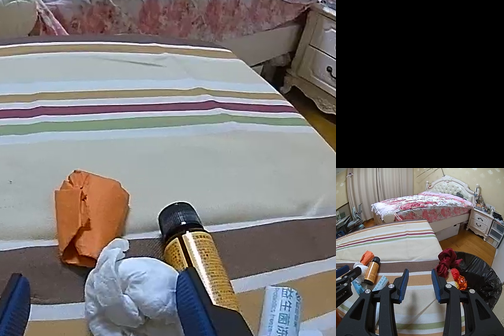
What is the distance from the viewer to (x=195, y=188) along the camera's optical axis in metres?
0.21

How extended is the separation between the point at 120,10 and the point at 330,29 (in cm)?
132.2

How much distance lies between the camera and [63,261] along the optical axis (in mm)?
149

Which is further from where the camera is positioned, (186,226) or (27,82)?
(27,82)

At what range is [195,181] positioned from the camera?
21.0 centimetres

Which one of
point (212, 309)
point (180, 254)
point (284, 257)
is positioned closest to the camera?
point (212, 309)

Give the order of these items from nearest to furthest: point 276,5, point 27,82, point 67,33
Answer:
1. point 27,82
2. point 67,33
3. point 276,5

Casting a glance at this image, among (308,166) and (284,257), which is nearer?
(284,257)

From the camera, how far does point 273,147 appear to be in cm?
25.8

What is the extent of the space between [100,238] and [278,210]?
4.41 inches

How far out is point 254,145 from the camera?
25.2 cm

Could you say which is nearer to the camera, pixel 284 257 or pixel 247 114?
pixel 284 257

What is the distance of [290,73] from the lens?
5.900 feet

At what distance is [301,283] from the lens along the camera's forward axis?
17.0cm

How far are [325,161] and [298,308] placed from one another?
15.1 cm

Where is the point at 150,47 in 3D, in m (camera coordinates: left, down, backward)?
(0.015, -0.125, -0.354)

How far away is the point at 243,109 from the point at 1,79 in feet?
0.66

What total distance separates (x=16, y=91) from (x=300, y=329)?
24.6cm

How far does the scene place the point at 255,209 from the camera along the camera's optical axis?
0.668 ft

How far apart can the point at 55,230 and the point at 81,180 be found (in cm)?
2.8

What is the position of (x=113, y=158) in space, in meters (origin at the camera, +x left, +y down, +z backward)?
(0.032, -0.006, -0.211)

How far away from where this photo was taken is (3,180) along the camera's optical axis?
0.18 meters

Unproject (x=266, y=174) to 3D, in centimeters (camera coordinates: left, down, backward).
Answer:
(-6.6, 0.3, -23.1)
